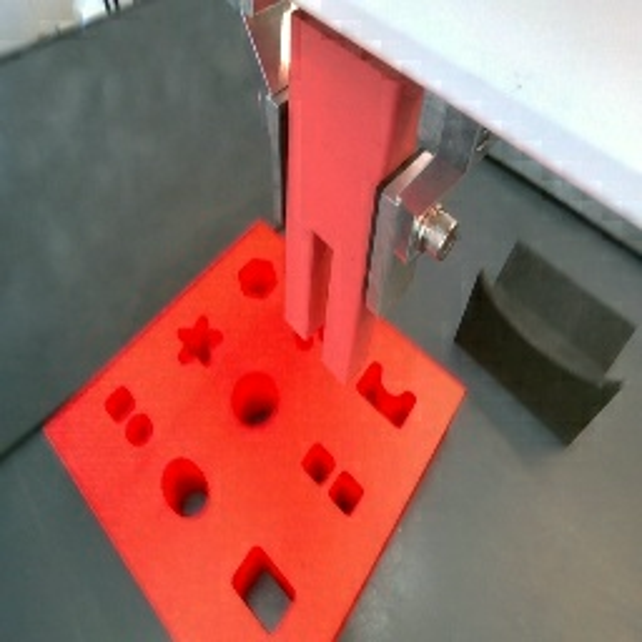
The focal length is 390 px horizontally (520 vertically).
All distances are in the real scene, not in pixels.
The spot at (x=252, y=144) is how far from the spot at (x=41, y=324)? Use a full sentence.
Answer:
Measured in 3D, the distance from the spot at (x=41, y=324) to the spot at (x=252, y=144) is 24.6 centimetres.
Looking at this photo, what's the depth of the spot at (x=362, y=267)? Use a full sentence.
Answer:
Seen from the camera, the spot at (x=362, y=267) lies at a depth of 12.8 centimetres.
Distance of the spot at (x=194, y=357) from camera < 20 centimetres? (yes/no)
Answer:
No
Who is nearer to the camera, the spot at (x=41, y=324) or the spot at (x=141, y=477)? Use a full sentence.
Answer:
Of the two, the spot at (x=41, y=324) and the spot at (x=141, y=477), the one nearest the camera is the spot at (x=141, y=477).
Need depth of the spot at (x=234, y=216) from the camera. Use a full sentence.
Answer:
From where the picture was taken, the spot at (x=234, y=216) is about 42.9 centimetres away.
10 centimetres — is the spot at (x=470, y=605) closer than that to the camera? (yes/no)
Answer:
No
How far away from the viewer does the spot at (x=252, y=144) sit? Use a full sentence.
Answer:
Measured from the camera, the spot at (x=252, y=144) is 43.6 centimetres away.
